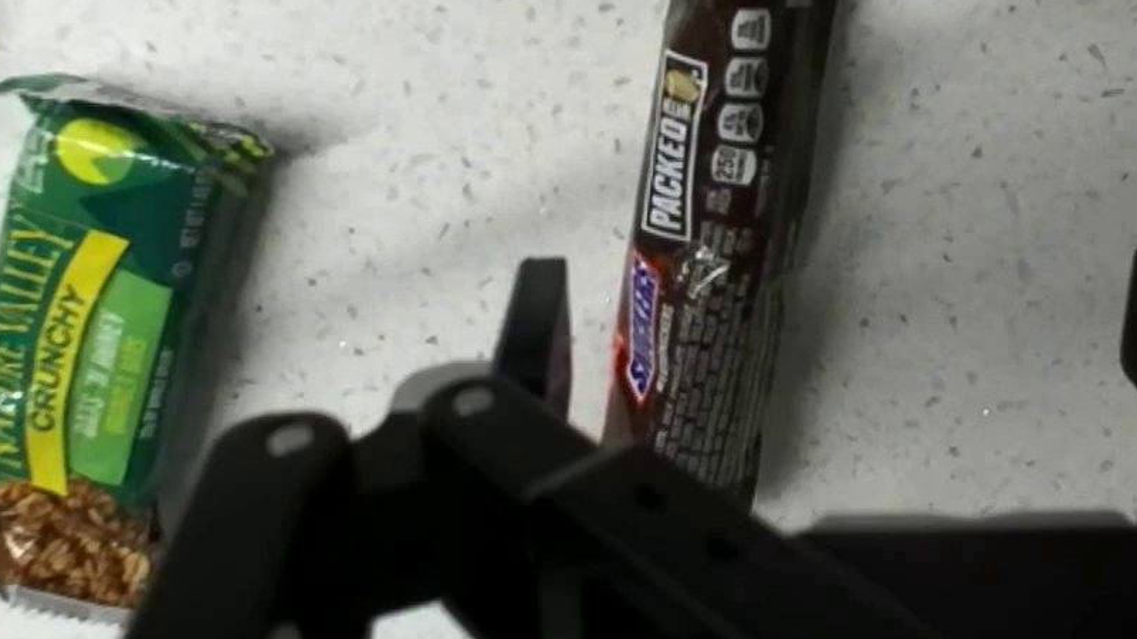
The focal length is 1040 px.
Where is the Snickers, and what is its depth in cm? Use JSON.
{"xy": [730, 188], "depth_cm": 19.0}
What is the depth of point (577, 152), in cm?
21.9
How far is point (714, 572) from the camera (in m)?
0.084
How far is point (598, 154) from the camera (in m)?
0.218
